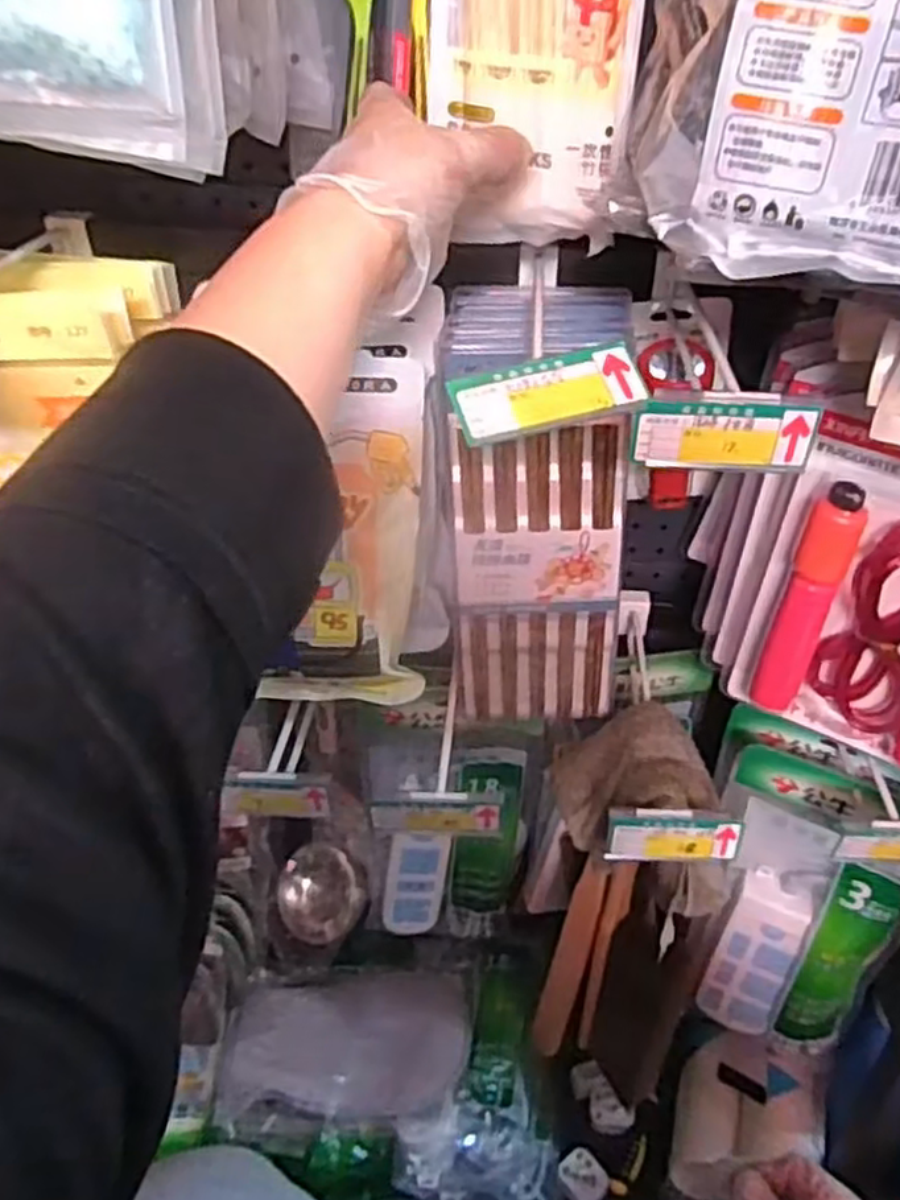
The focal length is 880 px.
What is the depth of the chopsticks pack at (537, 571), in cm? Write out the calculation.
Endpoints: (545, 432), (545, 725)
Actual span ~ 20.3 cm
Apparent span = 725 - 432 = 293 px
Distance = focal length * actual span / apparent span = 880 * 20.3 / 293 = 61.0 cm
